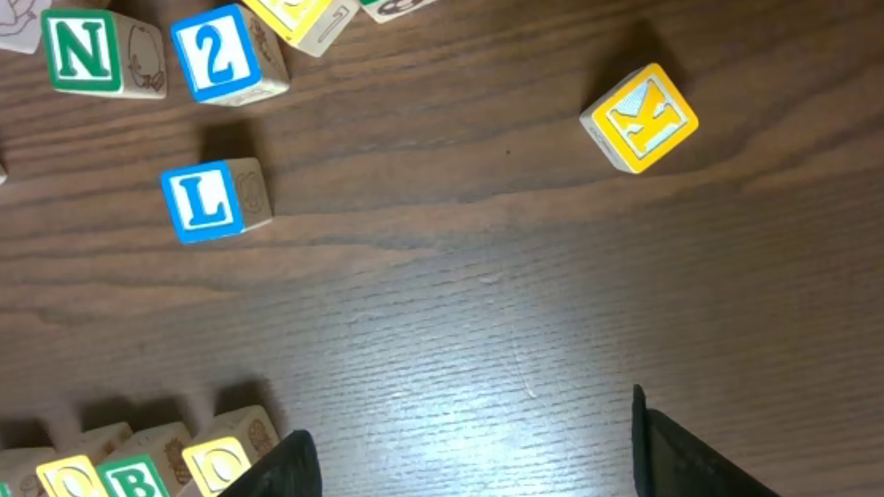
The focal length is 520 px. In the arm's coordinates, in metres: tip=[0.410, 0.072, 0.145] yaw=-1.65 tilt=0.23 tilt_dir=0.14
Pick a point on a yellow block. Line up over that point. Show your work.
Yellow block: at (70, 477)
Spot straight below the gripper: (480, 283)
Gap right in the picture: about -0.199 m
Gap up in the picture: about -0.095 m
Picture right, in the arm's axes = (cos(yaw), sin(yaw)) = (cos(-1.65), sin(-1.65)) = (-0.079, -0.997)
Picture up, in the arm's axes = (-sin(yaw), cos(yaw)) = (0.997, -0.079)
Move = gap right * picture right + gap up * picture up = -0.199 * (-0.079, -0.997) + (-0.095) * (0.997, -0.079) = (-0.079, 0.206) m
New position = tip + move = (0.410, 0.072) + (-0.079, 0.206) = (0.331, 0.278) m
Distance to move = sqrt((-0.079)^2 + 0.206^2) = 0.221 m
Already lined up (within 0.02 m)? 0.221 >= 0.02, so no
